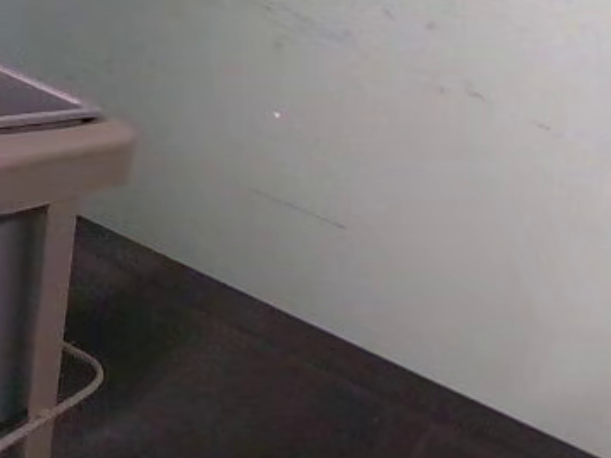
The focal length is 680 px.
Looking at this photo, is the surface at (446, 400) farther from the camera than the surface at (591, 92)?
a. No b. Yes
a

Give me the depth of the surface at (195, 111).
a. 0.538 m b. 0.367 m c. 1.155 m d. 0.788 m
d

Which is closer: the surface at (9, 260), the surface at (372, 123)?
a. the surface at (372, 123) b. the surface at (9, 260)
b

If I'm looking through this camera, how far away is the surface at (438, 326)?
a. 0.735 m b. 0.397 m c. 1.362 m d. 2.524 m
a

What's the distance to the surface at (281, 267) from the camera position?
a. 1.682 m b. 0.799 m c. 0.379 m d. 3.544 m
b

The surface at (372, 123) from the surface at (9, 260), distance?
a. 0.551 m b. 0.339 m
a

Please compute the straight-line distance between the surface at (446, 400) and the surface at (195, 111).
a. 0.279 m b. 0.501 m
b

